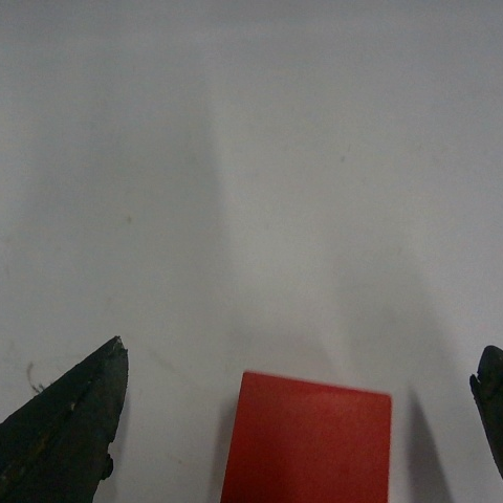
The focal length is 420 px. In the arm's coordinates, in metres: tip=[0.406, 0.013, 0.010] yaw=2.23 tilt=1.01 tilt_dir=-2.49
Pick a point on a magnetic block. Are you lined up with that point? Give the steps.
Magnetic block: pixel (305, 440)
Going straight down, the gripper lands at: (293, 376)
Gap right in the picture: about 0.000 m
Gap up in the picture: about -0.020 m
Picture right, in the arm's axes = (cos(yaw), sin(yaw)) = (cos(2.23), sin(2.23)) = (-0.612, 0.790)
Picture up, in the arm's axes = (-sin(yaw), cos(yaw)) = (-0.790, -0.612)
Move = gap right * picture right + gap up * picture up = 0.000 * (-0.612, 0.790) + (-0.020) * (-0.790, -0.612) = (0.016, 0.012) m
Target = tip + move = (0.406, 0.013) + (0.016, 0.012) = (0.422, 0.025) m
Distance to move = sqrt(0.016^2 + 0.012^2) = 0.02000 m
Lined up (within 0.02 m)? 0.02000 >= 0.02, so no
